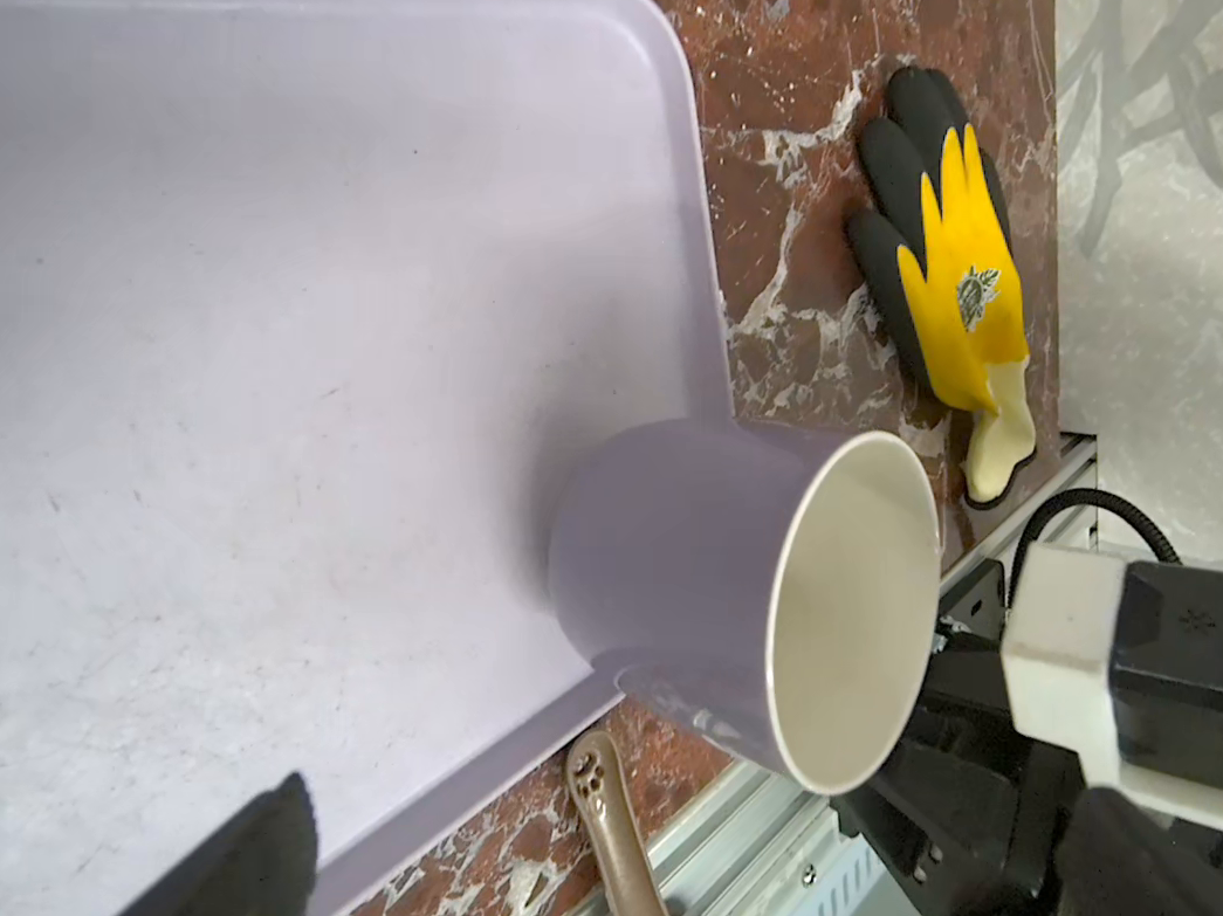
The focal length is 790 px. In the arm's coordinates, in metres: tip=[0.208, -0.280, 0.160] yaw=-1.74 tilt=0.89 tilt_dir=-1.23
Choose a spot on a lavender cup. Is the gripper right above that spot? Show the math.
Lavender cup: at (662, 560)
Where the gripper would land: (236, 576)
Offset right in the picture ≈ 0.081 m
Offset up in the picture ≈ -0.001 m
Picture right, in the arm's axes = (cos(yaw), sin(yaw)) = (cos(-1.74), sin(-1.74)) = (-0.168, -0.986)
Picture up, in the arm's axes = (-sin(yaw), cos(yaw)) = (0.986, -0.168)
Move = offset right * picture right + offset up * picture up = 0.081 * (-0.168, -0.986) + (-0.001) * (0.986, -0.168) = (-0.015, -0.080) m
New position = tip + move = (0.208, -0.280) + (-0.015, -0.080) = (0.193, -0.360) m
Length of the move = sqrt((-0.015)^2 + (-0.080)^2) = 0.081 m
Lined up (within 0.02 m)? 0.081 >= 0.02, so no
